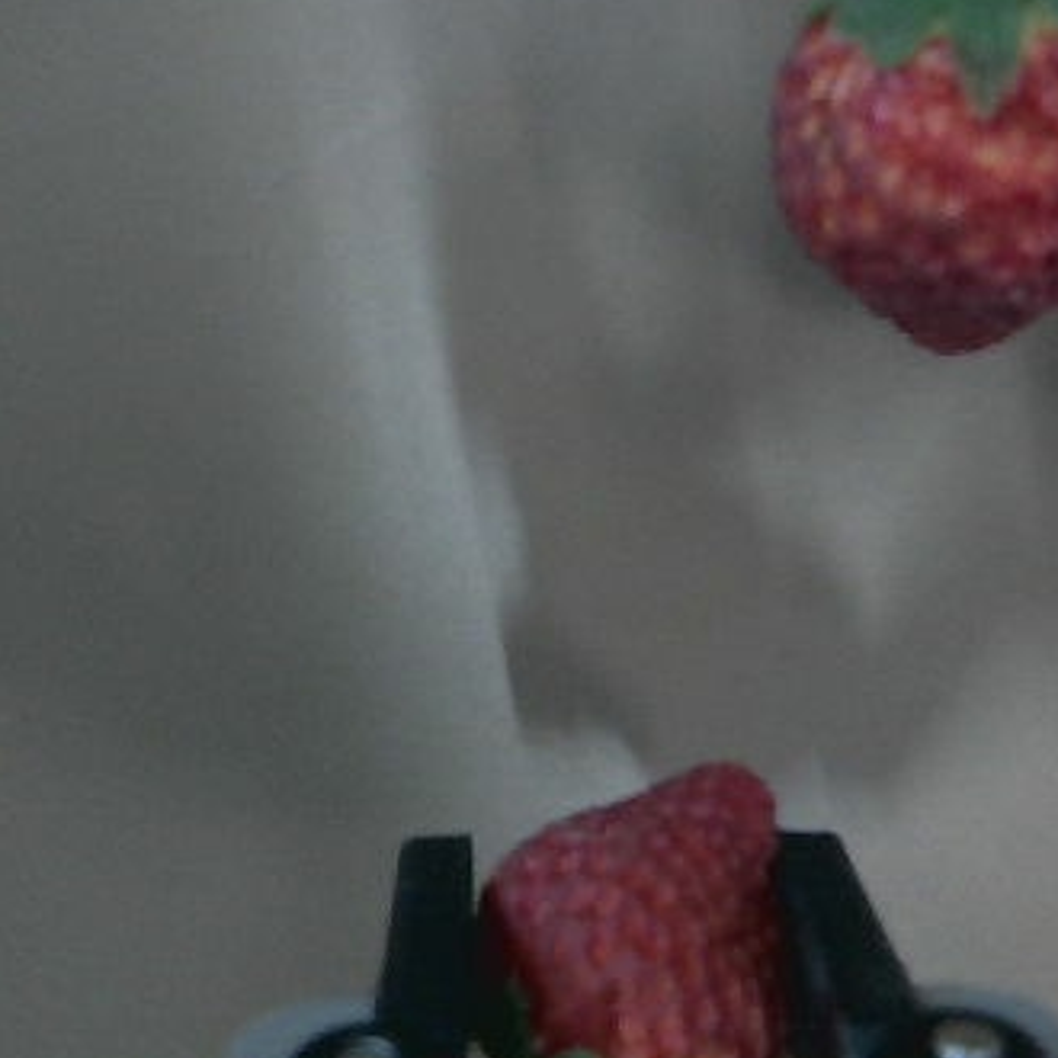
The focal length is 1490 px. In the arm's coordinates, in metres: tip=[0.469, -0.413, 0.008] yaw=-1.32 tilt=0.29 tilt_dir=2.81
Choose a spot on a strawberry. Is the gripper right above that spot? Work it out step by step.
Strawberry: at (976, 100)
Spot straight below the gripper: (620, 929)
Offset right in the picture ≈ 0.027 m
Offset up in the picture ≈ 0.092 m
Picture right, in the arm's axes = (cos(yaw), sin(yaw)) = (cos(-1.32), sin(-1.32)) = (0.248, -0.969)
Picture up, in the arm's axes = (-sin(yaw), cos(yaw)) = (0.969, 0.248)
Move = offset right × picture right + offset up × picture up = 0.027 × (0.248, -0.969) + 0.092 × (0.969, 0.248) = (0.096, -0.003) m
Goal = tip + move = (0.469, -0.413) + (0.096, -0.003) = (0.565, -0.416) m
Length of the move = √(0.096² + (-0.003)²) = 0.096 m
Lined up (within 0.02 m)? 0.096 ≥ 0.02, so no
